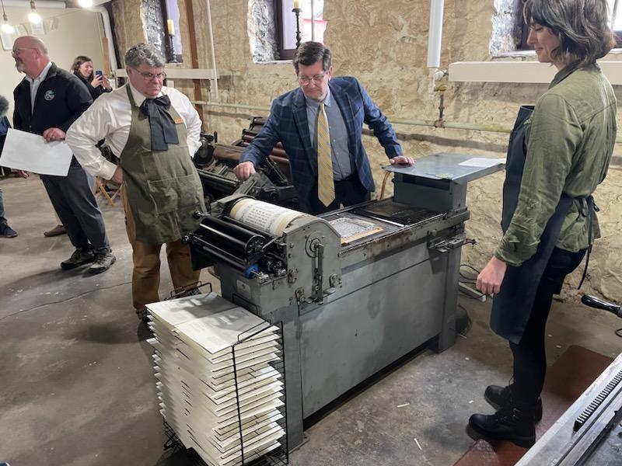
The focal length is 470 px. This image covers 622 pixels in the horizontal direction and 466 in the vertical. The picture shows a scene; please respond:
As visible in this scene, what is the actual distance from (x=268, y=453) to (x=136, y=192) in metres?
1.33

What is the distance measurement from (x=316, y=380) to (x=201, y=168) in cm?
221

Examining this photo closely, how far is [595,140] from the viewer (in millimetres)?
1246

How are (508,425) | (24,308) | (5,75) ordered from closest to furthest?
1. (508,425)
2. (24,308)
3. (5,75)

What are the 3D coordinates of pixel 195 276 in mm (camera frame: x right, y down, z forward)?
(-663, 252, 2689)

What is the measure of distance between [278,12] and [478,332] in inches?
130

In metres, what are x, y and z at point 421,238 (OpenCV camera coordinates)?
(0.44, 0.02, 1.88)

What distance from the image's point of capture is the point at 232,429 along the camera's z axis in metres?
1.44

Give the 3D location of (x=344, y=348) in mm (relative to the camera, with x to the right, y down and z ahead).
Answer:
(124, 433, 1757)

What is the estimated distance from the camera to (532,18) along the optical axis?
48.9 inches

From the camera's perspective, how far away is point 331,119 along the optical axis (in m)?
2.21

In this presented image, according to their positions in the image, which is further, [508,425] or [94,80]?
[94,80]

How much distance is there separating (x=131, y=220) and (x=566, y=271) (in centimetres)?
192

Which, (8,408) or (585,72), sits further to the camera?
(8,408)

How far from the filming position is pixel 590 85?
1.23 metres

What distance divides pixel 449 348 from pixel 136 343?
157cm

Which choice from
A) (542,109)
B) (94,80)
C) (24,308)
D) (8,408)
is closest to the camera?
(542,109)

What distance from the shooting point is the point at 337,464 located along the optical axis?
164 cm

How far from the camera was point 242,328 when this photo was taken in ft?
4.54

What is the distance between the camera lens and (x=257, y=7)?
162 inches

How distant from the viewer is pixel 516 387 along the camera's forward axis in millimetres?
1641

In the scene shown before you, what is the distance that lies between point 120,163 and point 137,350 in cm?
93

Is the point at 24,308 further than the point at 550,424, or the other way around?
the point at 24,308
